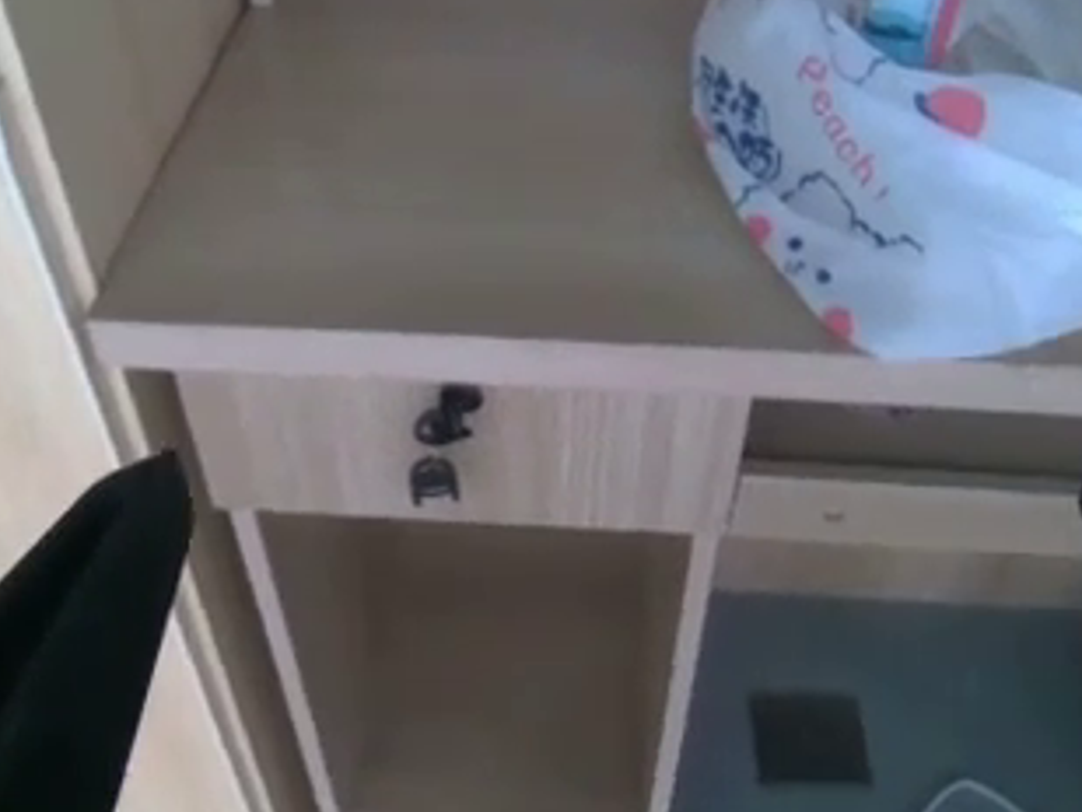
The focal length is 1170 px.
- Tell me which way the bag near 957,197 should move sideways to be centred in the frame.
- left
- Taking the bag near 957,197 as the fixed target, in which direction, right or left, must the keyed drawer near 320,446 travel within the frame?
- right
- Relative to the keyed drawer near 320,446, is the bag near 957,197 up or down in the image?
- up
